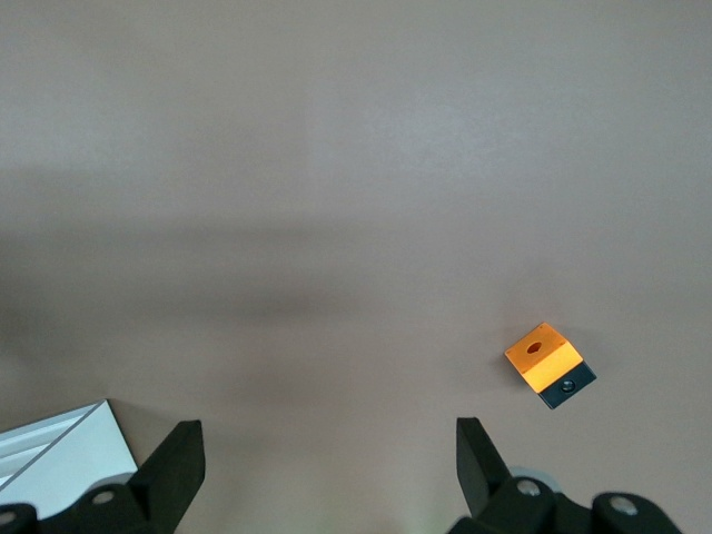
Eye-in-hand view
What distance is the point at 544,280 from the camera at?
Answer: Somewhere near 587mm.
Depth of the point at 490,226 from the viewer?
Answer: That's 573mm.
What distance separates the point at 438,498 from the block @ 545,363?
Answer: 298mm or so.
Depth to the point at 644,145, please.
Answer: About 546mm.
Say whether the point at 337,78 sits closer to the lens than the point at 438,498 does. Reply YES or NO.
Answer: YES
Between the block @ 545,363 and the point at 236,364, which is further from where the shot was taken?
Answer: The point at 236,364 is more distant.
